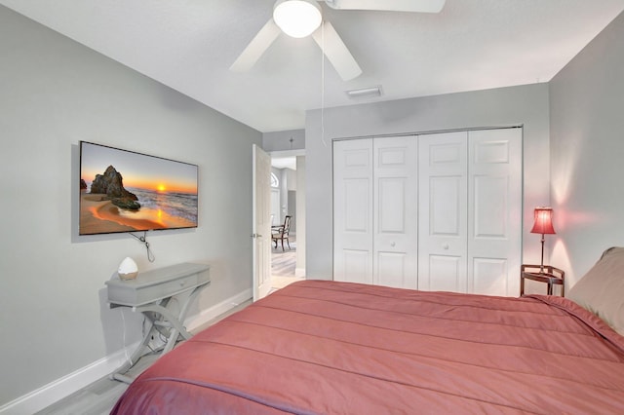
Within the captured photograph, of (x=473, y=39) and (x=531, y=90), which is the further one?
(x=531, y=90)

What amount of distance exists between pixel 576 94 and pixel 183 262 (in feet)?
12.5

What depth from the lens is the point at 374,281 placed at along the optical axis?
3240 mm

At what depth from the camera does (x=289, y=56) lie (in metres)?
2.23

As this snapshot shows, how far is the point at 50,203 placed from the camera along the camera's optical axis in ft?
6.33

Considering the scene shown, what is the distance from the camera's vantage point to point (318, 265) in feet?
11.3

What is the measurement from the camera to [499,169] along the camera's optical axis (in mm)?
2846

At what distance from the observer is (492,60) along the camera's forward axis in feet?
7.59

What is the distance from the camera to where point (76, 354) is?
6.79 ft

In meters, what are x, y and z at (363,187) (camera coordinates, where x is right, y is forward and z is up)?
(0.59, 3.30, 0.23)

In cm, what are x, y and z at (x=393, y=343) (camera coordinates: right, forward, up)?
(34, 120, -57)

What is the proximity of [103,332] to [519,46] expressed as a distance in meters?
3.87

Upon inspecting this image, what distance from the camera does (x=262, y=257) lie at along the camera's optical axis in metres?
3.87

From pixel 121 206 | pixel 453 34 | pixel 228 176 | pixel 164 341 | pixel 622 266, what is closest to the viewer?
pixel 622 266

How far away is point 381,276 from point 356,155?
1.42 meters

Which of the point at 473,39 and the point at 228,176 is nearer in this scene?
the point at 473,39

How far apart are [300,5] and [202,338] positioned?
1.58 m

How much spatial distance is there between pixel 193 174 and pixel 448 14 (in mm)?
2642

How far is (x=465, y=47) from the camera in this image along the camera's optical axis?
212 centimetres

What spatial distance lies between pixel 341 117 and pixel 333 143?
31cm

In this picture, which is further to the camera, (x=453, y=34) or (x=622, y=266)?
(x=453, y=34)

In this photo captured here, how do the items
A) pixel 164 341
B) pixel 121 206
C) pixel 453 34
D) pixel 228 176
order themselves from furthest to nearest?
pixel 228 176 > pixel 164 341 > pixel 121 206 > pixel 453 34

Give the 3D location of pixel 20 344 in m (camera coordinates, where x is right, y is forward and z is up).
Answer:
(-1.83, 1.79, -0.86)
